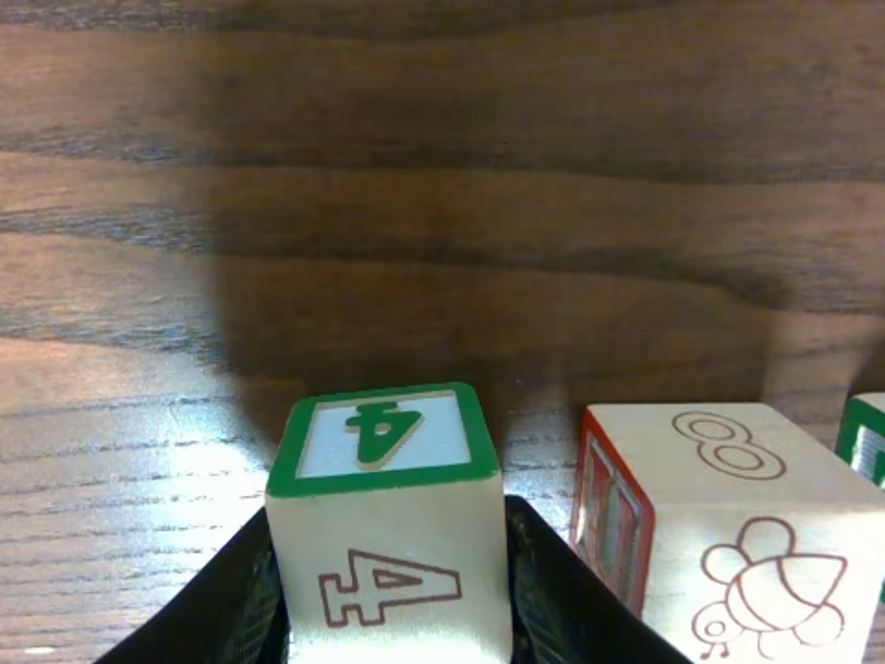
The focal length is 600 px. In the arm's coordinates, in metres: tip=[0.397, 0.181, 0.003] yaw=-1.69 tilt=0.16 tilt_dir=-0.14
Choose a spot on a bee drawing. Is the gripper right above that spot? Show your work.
Bee drawing: pixel (775, 589)
Spot straight below the gripper: (383, 549)
Offset right in the image ≈ 0.051 m
Offset up in the image ≈ 0.007 m (as if seen from straight overhead; perspective puts the point's pixel below the landing spot)
Image right, in the arm's axes = (cos(yaw), sin(yaw)) = (cos(-1.69), sin(-1.69)) = (-0.119, -0.993)
Image up, in the arm's axes = (-sin(yaw), cos(yaw)) = (0.993, -0.119)
Move = offset right × image right + offset up × image up = 0.051 × (-0.119, -0.993) + 0.007 × (0.993, -0.119) = (0.001, -0.051) m
Target = tip + move = (0.397, 0.181) + (0.001, -0.051) = (0.398, 0.130) m
Length of the move = √(0.001² + (-0.051)²) = 0.051 m
Lined up (within 0.02 m)? 0.051 ≥ 0.02, so no
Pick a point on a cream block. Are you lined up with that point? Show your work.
Cream block: pixel (388, 517)
Spot straight below the gripper: (383, 549)
Offset right in the image ≈ 0.001 m
Offset up in the image ≈ 0.017 m
Image right, in the arm's axes = (cos(yaw), sin(yaw)) = (cos(-1.69), sin(-1.69)) = (-0.119, -0.993)
Image up, in the arm's axes = (-sin(yaw), cos(yaw)) = (0.993, -0.119)
Move = offset right × image right + offset up × image up = 0.001 × (-0.119, -0.993) + 0.017 × (0.993, -0.119) = (0.017, -0.003) m
Target = tip + move = (0.397, 0.181) + (0.017, -0.003) = (0.414, 0.178) m
Length of the move = √(0.017² + (-0.003)²) = 0.017 m
Lined up (within 0.02 m)? 0.017 < 0.02, so yes
